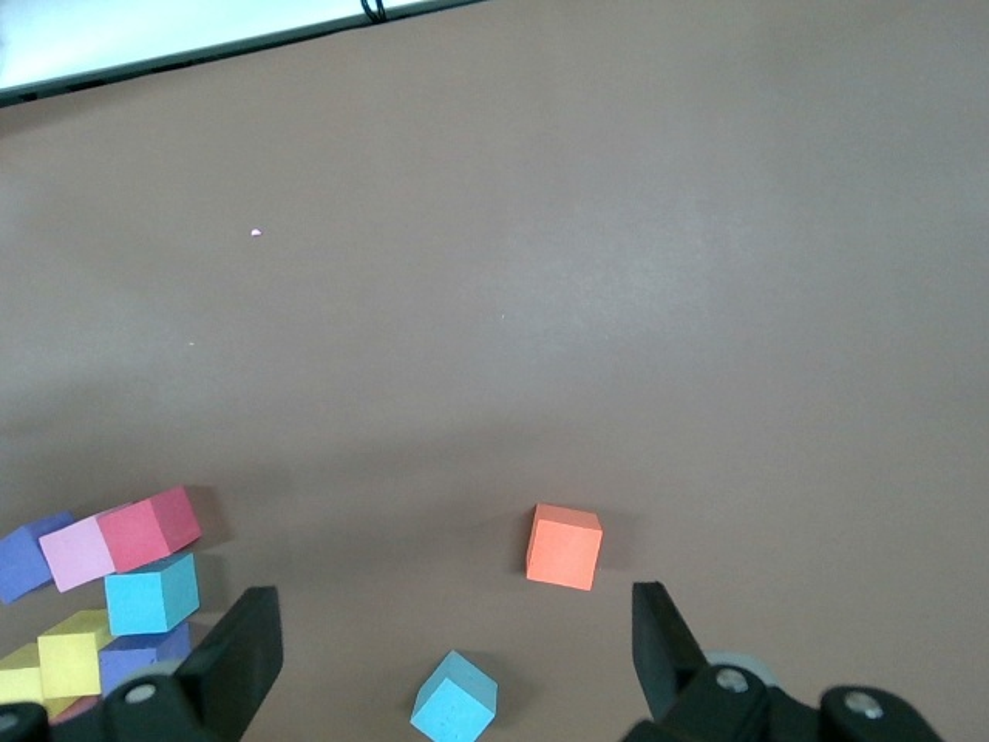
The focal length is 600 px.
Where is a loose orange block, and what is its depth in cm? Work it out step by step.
Position in the image: (564, 549)
Edge pixels: (557, 585), (570, 509)
Size in pixels = √((570 - 557)² + (585 - 509)²) = 77 px
Actual size ≈ 7.3 cm
Depth = focal length · actual size / size in pixels = 600 · 7.3 / 77 = 56.9 cm
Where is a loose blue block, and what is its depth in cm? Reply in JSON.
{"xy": [456, 697], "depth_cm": 57.5}
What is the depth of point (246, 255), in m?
0.624
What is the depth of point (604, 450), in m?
0.614
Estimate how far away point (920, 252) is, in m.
0.589
